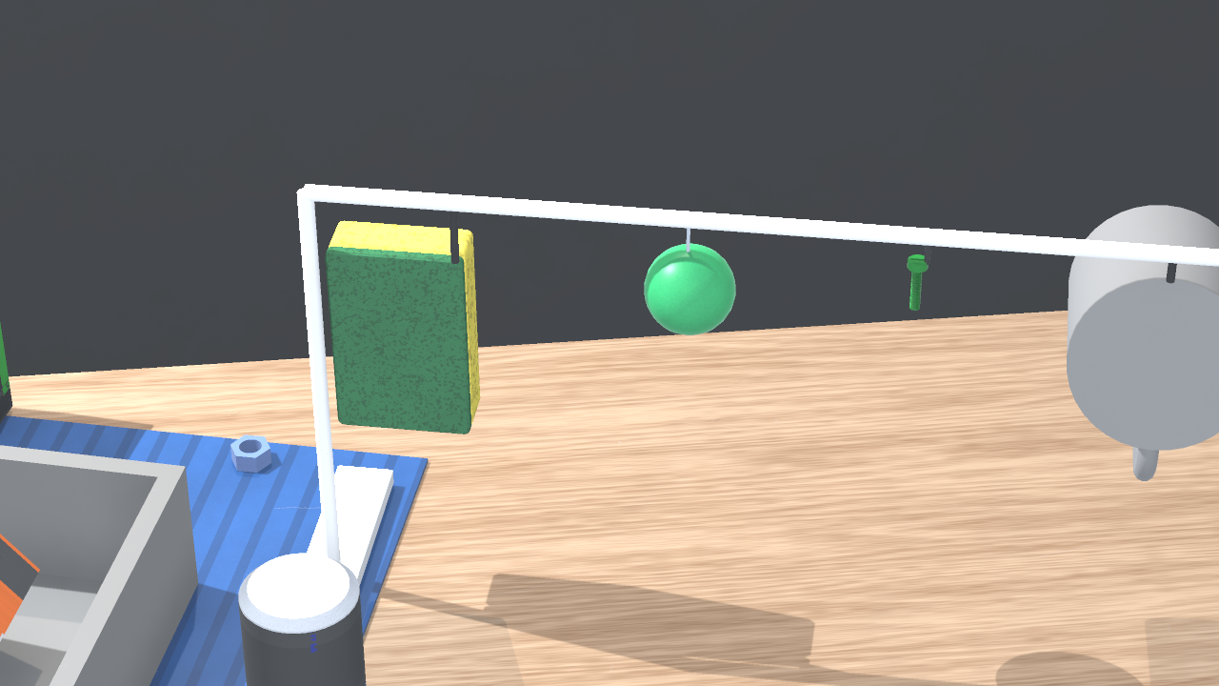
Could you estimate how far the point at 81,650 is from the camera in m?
1.311

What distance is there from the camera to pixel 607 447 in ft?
5.135

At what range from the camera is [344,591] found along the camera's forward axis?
1.252 metres

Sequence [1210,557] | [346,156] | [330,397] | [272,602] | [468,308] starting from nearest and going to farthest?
[272,602], [468,308], [1210,557], [330,397], [346,156]

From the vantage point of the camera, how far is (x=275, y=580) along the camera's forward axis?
125.8 centimetres

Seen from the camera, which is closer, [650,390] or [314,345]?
[314,345]

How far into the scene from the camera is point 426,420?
1.404 m

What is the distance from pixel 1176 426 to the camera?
1.327m

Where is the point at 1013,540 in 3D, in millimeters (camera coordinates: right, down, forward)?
(211, 103, 1497)

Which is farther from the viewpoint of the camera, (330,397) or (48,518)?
(330,397)

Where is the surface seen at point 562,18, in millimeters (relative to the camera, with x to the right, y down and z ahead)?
(-30, -205, 1816)

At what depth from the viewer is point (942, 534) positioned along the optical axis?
150.1 cm

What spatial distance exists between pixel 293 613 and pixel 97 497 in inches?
9.03

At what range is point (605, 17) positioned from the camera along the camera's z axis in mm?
1818

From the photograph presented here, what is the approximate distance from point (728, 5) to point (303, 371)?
393mm

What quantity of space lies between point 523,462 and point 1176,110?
591 millimetres

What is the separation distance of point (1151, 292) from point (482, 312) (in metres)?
0.715
